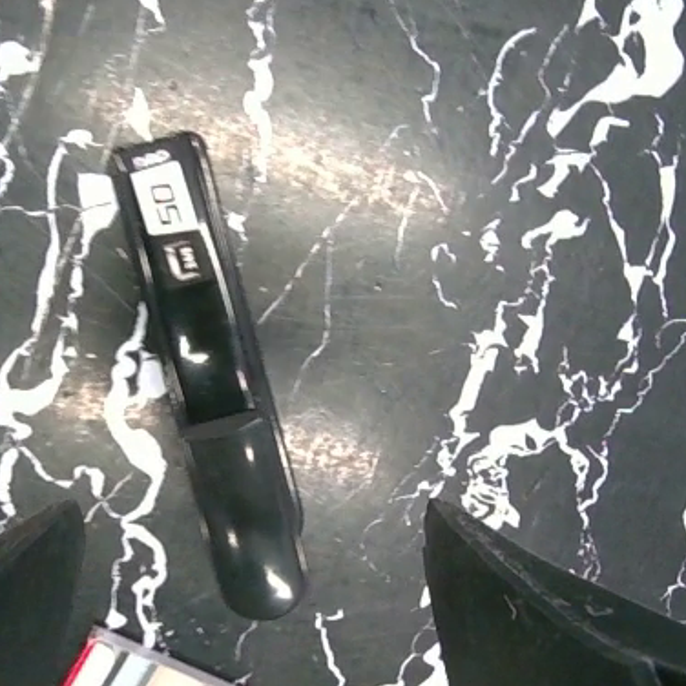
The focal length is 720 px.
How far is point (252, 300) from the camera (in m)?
0.248
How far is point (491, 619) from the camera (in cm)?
10.7
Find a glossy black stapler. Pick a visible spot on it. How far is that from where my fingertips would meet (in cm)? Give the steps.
Where the fingertips would meet: pixel (251, 518), depth ≈ 14.9 cm
Glossy black stapler: pixel (166, 188), depth ≈ 20.1 cm
Ahead = object depth - fingertip depth = 20.1 - 14.9 = 5.2 cm
Right of the fingertips ≈ -2.4 cm
Down from the fingertips ≈ -8.6 cm
Distance = sqrt(ahead^2 + right^2 + down^2) = sqrt(5.2^2 + (-2.4)^2 + (-8.6)^2) = 10.3 cm
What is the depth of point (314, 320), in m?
0.252
